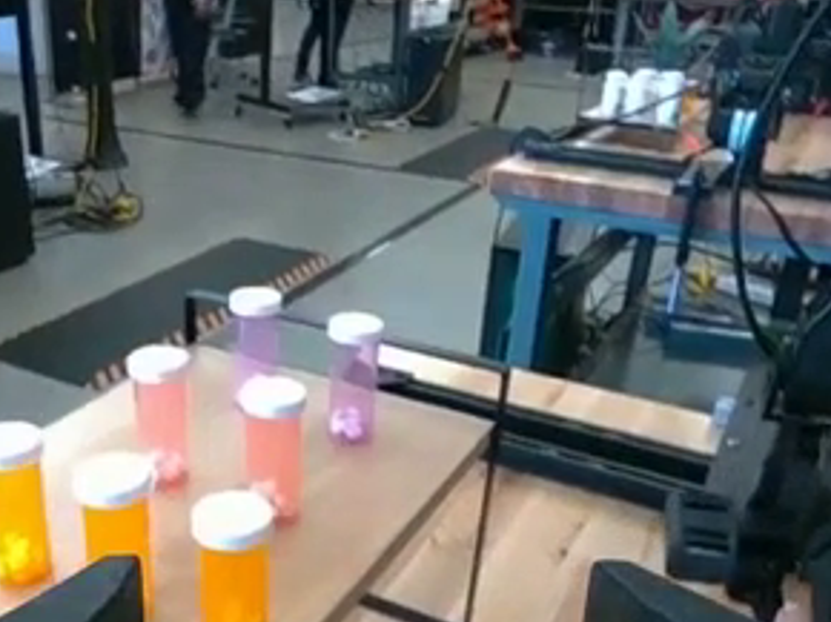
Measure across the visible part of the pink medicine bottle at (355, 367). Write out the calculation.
True size ≈ 6.6 cm
Edge pixels: (355, 313), (355, 442)
Apparent size = 442 - 313 = 129 px
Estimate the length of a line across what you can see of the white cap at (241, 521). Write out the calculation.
True size ≈ 2.6 cm
Edge pixels: (190, 521), (270, 521)
Apparent size = 270 - 190 = 80 px
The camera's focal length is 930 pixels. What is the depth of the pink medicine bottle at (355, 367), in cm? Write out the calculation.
Depth = focal length · true size / apparent size = 930 · 6.6 / 129 = 47.6 cm
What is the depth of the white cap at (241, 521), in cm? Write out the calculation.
Depth = focal length · true size / apparent size = 930 · 2.6 / 80 = 30.2 cm
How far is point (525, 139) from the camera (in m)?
1.861
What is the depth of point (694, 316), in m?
2.716
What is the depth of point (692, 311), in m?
2.725
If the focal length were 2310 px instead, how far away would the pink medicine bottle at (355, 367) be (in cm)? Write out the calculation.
Depth = focal length · true size / apparent size = 2310 · 6.6 / 129 = 118.2 cm
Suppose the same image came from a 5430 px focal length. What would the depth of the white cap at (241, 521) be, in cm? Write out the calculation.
Depth = focal length · true size / apparent size = 5430 · 2.6 / 80 = 176.5 cm
